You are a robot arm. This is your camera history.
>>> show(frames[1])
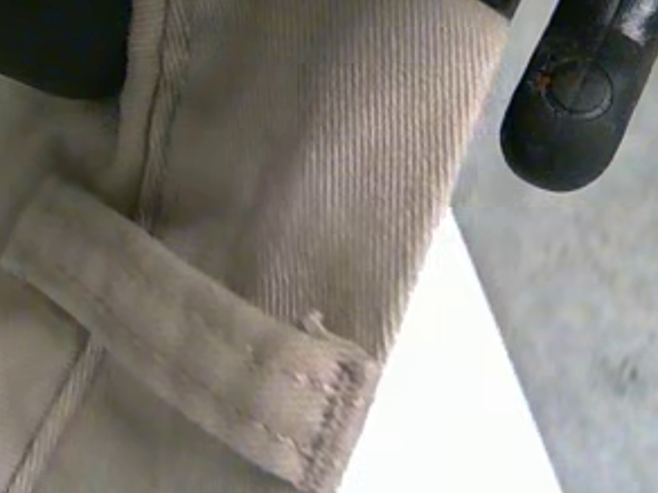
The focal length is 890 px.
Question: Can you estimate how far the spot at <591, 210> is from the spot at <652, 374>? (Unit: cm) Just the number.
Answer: 11.9

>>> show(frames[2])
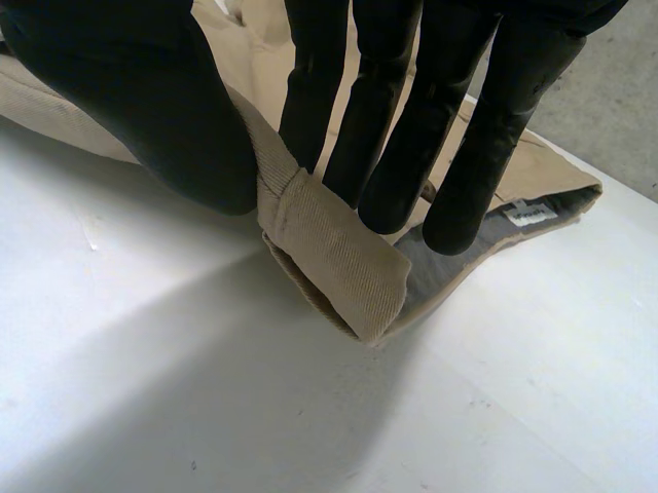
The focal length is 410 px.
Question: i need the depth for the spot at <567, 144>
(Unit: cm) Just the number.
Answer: 58.7

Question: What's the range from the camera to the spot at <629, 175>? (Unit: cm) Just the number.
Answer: 55.8

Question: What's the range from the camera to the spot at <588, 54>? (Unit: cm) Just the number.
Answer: 53.8

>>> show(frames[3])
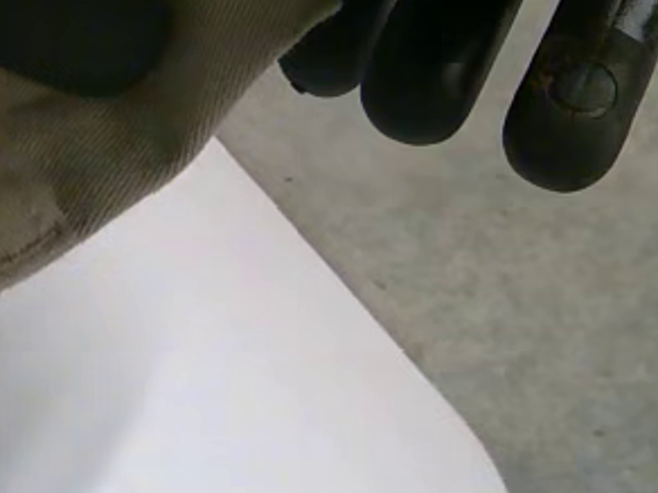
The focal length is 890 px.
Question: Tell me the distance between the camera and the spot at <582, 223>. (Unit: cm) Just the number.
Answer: 57.7

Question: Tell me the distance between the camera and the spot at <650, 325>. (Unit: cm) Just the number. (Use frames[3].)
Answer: 59.5

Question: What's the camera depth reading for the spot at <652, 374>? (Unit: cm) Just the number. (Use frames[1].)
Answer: 62.6

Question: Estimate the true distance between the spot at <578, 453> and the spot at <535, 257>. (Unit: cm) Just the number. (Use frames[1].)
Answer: 14.1

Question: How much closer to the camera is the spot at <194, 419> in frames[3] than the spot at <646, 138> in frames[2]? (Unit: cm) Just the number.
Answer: 18.1

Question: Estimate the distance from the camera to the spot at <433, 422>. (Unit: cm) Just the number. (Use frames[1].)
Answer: 53.2

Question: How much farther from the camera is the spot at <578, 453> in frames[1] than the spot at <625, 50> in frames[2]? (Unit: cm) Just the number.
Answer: 13.6

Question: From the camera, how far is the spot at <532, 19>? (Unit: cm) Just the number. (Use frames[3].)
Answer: 53.6

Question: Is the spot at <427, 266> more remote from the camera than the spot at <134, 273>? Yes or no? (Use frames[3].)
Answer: yes

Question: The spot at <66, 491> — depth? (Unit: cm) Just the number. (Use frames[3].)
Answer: 26.8

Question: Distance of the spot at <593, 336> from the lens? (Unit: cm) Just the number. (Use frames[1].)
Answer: 64.4

